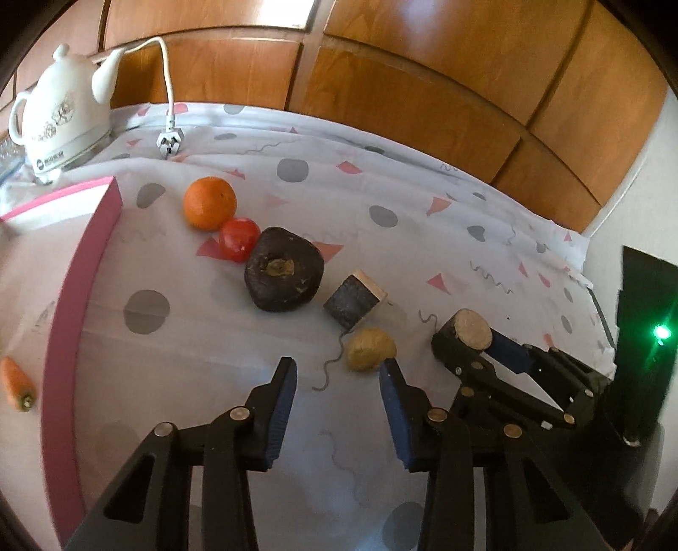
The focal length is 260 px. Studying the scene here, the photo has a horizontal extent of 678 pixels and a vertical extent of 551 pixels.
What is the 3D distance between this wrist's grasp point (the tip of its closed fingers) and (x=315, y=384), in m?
0.02

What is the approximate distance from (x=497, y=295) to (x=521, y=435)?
21.4 cm

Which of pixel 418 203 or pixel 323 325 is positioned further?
pixel 418 203

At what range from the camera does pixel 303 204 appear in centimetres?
21.9

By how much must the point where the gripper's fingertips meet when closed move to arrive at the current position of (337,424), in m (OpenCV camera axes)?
(0.001, 0.031, -0.009)

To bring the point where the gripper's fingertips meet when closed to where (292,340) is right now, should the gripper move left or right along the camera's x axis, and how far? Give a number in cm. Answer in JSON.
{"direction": "left", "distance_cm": 2.4}

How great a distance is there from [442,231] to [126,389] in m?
0.30

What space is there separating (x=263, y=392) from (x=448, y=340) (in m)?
0.12

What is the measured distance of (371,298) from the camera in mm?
142

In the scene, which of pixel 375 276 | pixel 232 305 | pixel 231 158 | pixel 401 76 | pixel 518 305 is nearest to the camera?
pixel 232 305

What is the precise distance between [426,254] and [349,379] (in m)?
0.15

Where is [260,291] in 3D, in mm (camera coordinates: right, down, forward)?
(-42, -2, 140)

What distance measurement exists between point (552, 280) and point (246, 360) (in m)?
0.44

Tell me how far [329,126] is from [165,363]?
35.5 centimetres

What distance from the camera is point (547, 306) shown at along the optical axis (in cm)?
26.5

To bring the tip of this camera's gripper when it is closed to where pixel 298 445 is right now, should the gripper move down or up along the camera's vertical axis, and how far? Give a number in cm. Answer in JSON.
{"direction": "down", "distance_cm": 3.7}

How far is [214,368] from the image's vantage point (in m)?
0.12

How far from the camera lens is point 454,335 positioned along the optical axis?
0.513 feet

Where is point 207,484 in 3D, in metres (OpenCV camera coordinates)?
(-0.030, 0.045, 0.043)

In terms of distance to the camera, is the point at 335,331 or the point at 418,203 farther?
the point at 418,203

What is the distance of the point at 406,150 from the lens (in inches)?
13.70

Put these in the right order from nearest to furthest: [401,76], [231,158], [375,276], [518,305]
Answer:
[375,276], [231,158], [518,305], [401,76]

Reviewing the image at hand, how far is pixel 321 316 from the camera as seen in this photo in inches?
6.25

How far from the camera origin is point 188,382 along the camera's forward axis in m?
0.11

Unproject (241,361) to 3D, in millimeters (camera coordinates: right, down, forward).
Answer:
(-49, 34, 126)

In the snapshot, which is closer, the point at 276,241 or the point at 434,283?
the point at 276,241

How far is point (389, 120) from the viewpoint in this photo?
0.33m
